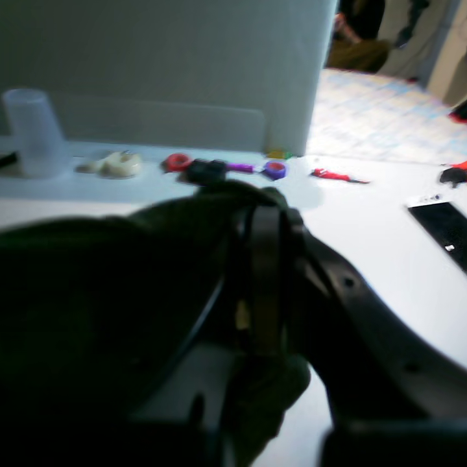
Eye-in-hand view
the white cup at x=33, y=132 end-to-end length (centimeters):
15
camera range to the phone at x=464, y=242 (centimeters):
63
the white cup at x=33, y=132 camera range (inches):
23
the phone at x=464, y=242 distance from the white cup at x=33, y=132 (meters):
0.75
